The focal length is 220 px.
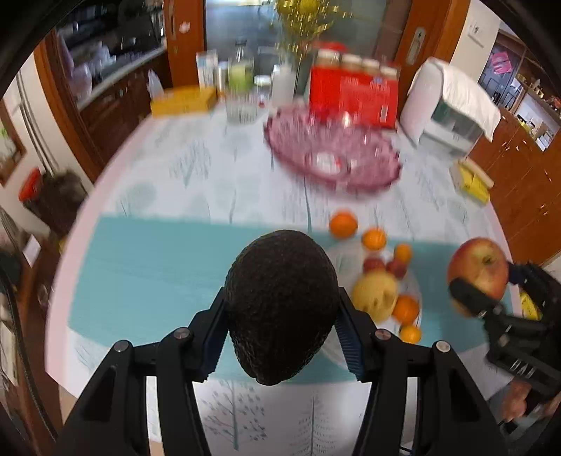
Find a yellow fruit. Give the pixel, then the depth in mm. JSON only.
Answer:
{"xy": [375, 294], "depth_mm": 236}

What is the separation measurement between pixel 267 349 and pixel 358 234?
306 millimetres

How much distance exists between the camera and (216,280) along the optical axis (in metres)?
0.287

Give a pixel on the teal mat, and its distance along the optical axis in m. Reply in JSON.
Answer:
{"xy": [147, 280], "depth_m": 0.273}

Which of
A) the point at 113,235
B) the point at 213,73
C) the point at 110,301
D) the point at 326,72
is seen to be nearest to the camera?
the point at 110,301

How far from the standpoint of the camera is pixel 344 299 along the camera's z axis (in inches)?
3.99

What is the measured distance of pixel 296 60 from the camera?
0.508 meters

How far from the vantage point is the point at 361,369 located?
0.201 feet

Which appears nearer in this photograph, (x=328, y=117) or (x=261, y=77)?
(x=328, y=117)

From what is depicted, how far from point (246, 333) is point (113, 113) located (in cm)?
162.6

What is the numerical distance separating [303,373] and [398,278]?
0.199 metres

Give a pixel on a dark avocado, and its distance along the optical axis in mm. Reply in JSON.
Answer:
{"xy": [280, 309], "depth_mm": 76}

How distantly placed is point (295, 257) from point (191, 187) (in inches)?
13.29

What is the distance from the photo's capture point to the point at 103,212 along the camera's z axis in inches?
12.62

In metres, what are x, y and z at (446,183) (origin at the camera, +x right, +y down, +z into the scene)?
(0.473, -0.154, 0.461)

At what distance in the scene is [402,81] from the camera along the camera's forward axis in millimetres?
487

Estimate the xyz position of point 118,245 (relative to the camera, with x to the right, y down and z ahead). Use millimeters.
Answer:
(-273, 12, 293)

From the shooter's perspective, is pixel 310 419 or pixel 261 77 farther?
pixel 261 77

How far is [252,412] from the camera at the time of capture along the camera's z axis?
203mm

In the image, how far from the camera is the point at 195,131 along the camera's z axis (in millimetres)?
452
